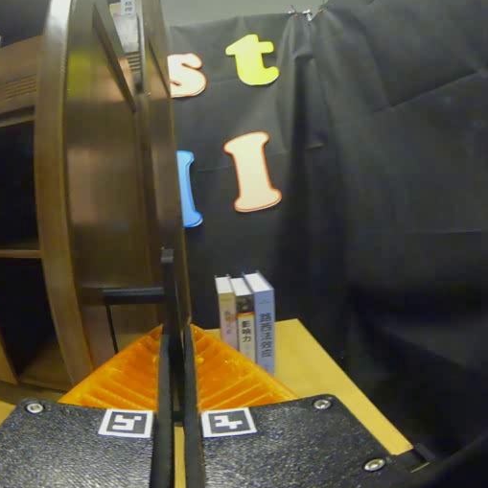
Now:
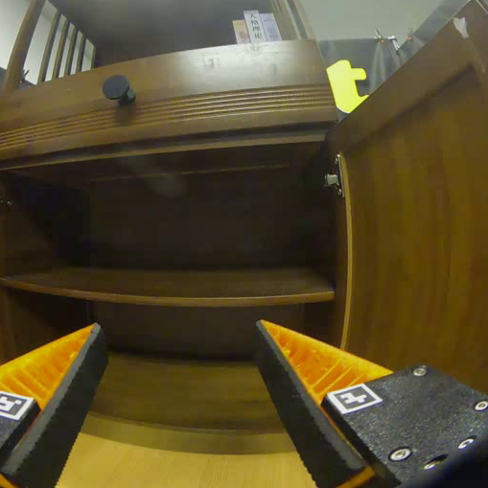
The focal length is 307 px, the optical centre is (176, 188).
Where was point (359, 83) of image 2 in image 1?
[265, 56]
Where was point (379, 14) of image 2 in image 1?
out of view
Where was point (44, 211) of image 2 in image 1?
out of view
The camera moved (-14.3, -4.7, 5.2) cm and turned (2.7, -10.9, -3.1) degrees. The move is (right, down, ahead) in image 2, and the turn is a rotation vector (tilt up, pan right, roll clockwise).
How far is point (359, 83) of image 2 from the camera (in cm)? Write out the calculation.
In image 1: (265, 56)
Lens distortion: too large to triangulate
Depth by eye ≈ 98.3 cm
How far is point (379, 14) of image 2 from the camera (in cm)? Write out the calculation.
In image 1: out of view, so can't triangulate
Depth by eye ≈ 98.3 cm
